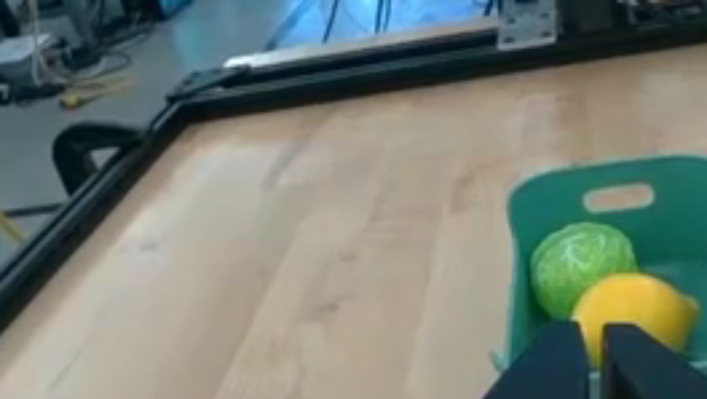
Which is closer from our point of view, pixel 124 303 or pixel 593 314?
pixel 593 314

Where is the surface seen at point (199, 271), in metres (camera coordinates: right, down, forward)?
(-0.088, 0.044, 0.542)

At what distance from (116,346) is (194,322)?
41mm

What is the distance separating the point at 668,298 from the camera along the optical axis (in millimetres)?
331

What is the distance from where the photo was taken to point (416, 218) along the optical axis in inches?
20.86

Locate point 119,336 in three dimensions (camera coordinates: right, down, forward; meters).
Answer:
(-0.123, 0.074, 0.498)

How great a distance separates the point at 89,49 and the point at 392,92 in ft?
13.211

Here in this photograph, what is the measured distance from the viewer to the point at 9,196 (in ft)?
10.975

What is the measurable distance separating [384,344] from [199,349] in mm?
101

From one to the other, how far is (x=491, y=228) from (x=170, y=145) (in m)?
0.350

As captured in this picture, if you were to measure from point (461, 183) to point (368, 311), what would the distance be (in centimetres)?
13.8

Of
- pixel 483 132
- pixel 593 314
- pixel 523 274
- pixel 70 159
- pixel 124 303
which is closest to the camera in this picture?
pixel 593 314

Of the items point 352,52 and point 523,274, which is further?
point 352,52

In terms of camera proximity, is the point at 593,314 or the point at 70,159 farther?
the point at 70,159

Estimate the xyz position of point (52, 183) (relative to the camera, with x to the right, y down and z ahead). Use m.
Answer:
(-1.059, -0.055, 3.378)

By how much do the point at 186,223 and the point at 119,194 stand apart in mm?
93

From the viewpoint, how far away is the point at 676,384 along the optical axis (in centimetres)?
8.1

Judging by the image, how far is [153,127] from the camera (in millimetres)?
757

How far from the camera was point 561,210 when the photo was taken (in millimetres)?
406

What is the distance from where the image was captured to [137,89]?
3789 mm

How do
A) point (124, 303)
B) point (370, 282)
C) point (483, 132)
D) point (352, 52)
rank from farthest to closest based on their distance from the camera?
point (352, 52)
point (483, 132)
point (124, 303)
point (370, 282)

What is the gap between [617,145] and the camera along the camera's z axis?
1.790ft

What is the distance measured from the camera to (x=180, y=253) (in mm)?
571
